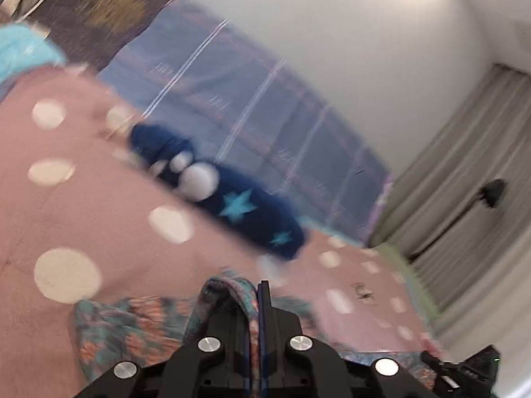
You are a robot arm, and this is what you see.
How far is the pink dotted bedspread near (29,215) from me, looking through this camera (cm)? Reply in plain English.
Measured from the camera, the pink dotted bedspread near (29,215) is 22.3 centimetres away.
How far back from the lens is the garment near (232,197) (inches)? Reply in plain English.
From where the picture was taken, the garment near (232,197) is about 18.0 inches away.
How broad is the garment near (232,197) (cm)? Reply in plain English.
The true width of the garment near (232,197) is 8.5 centimetres.
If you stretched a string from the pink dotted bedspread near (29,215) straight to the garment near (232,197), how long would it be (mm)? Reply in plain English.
As the crow flies, the pink dotted bedspread near (29,215) to the garment near (232,197) is 314 millimetres.
